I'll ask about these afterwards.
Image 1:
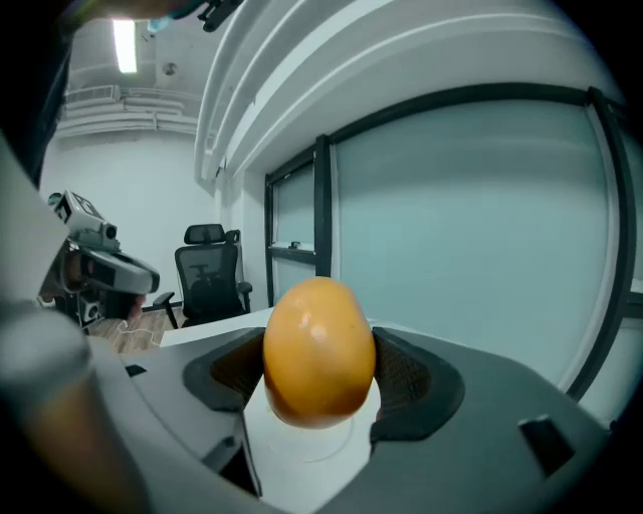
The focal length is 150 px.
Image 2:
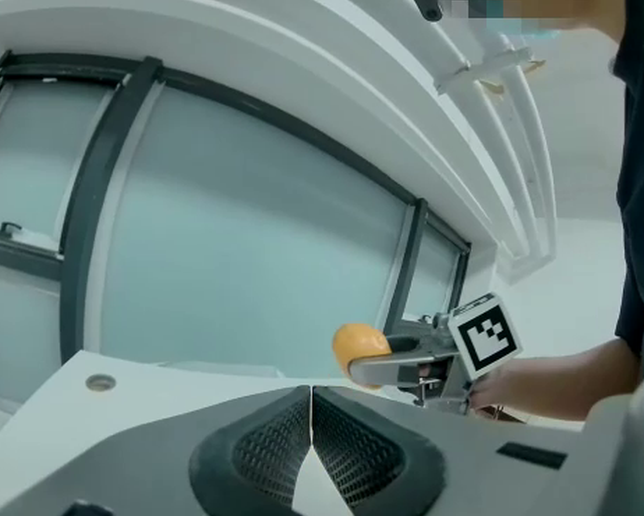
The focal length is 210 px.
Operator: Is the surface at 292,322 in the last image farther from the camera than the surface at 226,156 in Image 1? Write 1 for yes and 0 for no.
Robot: 0
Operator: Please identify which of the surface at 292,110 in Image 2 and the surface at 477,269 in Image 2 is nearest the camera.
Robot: the surface at 292,110 in Image 2
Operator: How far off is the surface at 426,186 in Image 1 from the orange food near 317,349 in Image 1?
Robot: roughly 0.859 m
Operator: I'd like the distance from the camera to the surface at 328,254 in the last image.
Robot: roughly 1.159 m
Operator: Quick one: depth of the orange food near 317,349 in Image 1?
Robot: roughly 0.065 m
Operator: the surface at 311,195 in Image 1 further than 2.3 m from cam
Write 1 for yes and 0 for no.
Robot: 0
